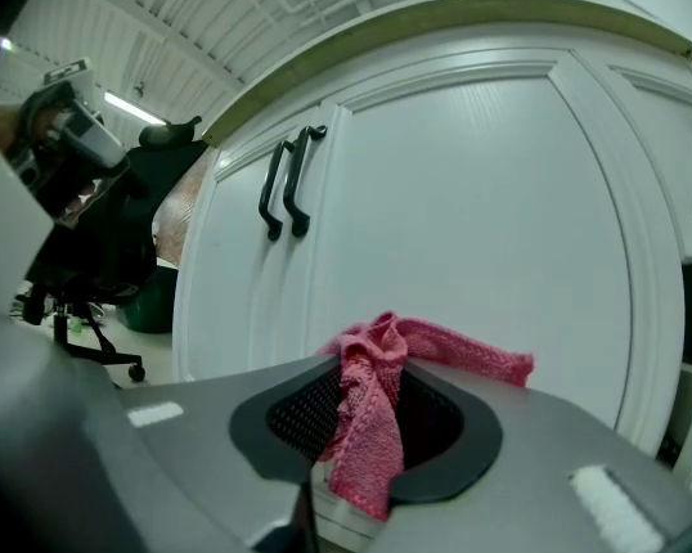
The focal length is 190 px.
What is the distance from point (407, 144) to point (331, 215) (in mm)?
79

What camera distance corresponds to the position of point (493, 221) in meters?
0.09

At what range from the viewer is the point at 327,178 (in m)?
0.15

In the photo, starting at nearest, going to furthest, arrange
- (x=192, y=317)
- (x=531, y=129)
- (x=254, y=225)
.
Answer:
(x=531, y=129) < (x=254, y=225) < (x=192, y=317)

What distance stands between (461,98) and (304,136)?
13.7 centimetres

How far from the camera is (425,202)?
0.357 feet

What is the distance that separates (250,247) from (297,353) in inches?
4.89

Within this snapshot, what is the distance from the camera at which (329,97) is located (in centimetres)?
17.8

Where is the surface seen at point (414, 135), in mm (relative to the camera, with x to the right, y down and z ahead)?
(49, -105, 117)

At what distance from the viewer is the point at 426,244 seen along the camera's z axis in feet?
0.35

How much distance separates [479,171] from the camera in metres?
0.09

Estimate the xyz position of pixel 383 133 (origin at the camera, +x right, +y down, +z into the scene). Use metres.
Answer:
(0.029, -0.117, 0.132)

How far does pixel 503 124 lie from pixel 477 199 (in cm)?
6.6

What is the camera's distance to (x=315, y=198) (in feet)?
0.51

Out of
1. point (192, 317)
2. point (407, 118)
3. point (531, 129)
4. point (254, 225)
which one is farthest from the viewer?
point (192, 317)

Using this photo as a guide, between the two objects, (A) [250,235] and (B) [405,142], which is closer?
(B) [405,142]

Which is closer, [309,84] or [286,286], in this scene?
[286,286]

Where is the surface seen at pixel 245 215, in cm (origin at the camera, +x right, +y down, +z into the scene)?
(-12.5, -7.3, 22.1)

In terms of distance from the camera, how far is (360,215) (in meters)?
0.13

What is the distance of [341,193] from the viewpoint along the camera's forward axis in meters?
0.14

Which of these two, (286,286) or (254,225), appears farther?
(254,225)

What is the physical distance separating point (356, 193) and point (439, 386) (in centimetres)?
13.1

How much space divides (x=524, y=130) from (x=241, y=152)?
371 millimetres
